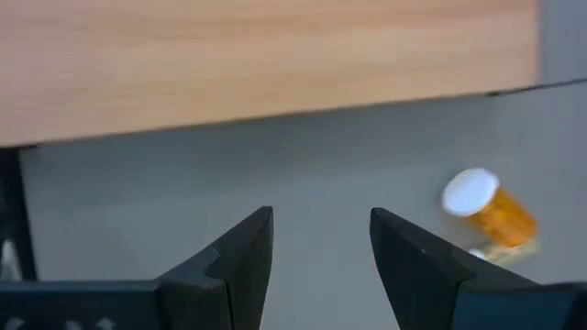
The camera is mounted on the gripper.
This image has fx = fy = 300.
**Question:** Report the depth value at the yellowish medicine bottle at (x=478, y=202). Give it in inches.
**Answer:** 9.3

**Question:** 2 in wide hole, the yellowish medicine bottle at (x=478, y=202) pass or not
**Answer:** yes

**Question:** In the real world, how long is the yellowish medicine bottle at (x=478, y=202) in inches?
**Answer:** 3.3

